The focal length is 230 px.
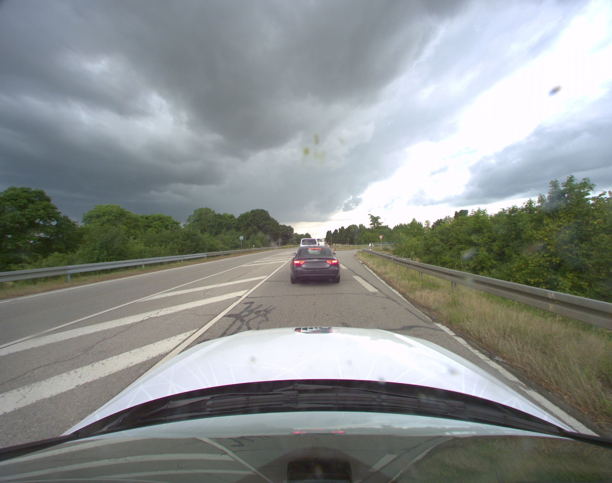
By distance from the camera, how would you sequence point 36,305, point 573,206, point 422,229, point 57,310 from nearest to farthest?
1. point 57,310
2. point 36,305
3. point 573,206
4. point 422,229

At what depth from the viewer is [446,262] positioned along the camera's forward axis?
2318cm

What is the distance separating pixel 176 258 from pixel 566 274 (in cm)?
2239

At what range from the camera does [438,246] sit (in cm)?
2350

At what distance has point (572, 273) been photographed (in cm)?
1105

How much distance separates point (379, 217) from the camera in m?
71.3

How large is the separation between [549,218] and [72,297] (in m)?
23.2

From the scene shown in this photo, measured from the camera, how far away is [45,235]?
31498 millimetres

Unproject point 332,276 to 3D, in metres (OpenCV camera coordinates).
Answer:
(0.74, 1.19, 7.68)

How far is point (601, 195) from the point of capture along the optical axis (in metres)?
11.8

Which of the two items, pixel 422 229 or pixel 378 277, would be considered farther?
pixel 422 229

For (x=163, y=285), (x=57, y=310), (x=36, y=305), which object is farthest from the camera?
(x=163, y=285)

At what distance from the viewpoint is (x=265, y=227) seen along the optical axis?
71.6m

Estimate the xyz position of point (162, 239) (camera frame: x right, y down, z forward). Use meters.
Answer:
(-12.57, -0.02, 19.53)

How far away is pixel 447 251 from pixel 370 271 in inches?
634

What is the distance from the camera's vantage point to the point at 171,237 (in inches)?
784

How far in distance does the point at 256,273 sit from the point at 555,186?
18.4 metres

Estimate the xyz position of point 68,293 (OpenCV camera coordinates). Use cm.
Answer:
(-776, 168, 735)

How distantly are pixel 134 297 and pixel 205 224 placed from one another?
182 feet

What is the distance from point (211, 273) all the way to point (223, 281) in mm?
2985

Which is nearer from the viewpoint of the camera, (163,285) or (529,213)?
(163,285)

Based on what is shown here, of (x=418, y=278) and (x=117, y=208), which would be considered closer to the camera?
(x=418, y=278)

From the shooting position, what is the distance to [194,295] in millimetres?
6736
